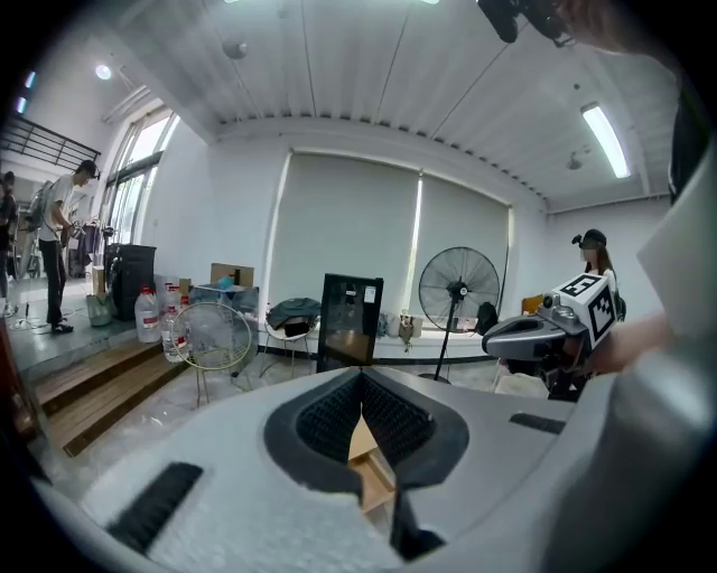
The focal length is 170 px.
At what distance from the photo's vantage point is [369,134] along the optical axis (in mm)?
1652

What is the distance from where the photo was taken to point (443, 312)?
1543 mm

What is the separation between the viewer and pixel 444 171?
1948mm

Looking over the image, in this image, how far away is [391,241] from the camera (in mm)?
2075

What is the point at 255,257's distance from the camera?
5.710 feet

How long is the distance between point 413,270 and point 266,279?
1851 millimetres

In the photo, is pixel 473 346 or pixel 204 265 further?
pixel 473 346

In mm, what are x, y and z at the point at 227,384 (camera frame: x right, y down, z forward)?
(-1151, 889, 1153)

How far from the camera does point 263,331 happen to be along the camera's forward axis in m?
1.83

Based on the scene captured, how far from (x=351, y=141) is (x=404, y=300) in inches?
84.80

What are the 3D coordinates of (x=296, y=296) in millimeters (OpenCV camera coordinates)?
(-745, 139, 1984)

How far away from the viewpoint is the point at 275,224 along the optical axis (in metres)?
1.89

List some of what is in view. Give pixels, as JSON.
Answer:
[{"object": "wooden table", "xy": [370, 466]}]

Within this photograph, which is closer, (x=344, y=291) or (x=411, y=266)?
(x=344, y=291)

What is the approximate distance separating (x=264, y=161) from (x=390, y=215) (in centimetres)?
172.3

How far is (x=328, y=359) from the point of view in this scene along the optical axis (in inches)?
44.46

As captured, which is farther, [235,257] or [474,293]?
[235,257]

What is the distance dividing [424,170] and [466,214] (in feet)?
2.93
